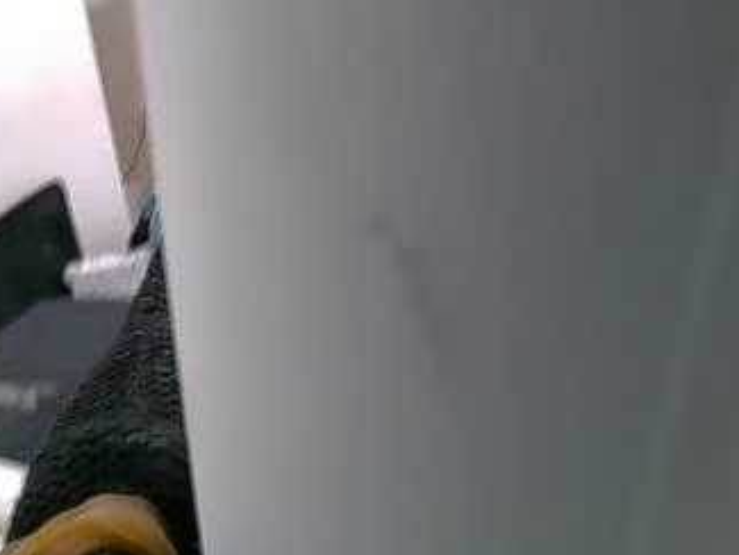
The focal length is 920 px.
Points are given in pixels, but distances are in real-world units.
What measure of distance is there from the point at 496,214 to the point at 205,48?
0.020 meters

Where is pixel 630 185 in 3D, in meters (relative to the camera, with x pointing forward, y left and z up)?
(0.049, -0.014, 0.005)

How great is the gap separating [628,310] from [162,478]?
41 millimetres

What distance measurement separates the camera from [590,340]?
53 millimetres

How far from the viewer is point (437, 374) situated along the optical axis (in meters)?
0.056

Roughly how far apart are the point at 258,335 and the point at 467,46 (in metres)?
0.024

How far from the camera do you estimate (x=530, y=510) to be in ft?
0.196

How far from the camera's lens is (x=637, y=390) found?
5.5 centimetres

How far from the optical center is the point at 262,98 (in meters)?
0.053

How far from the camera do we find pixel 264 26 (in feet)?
0.166

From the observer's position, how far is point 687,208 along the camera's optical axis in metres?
0.050

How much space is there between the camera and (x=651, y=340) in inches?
2.09

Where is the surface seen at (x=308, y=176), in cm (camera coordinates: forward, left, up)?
(5.3, 0.4, 0.6)

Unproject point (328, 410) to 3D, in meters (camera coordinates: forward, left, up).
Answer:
(0.059, 0.003, -0.008)

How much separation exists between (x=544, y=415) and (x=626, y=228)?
13 millimetres

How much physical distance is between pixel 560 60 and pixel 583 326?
0.016 metres

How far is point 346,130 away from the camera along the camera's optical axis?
1.99 inches
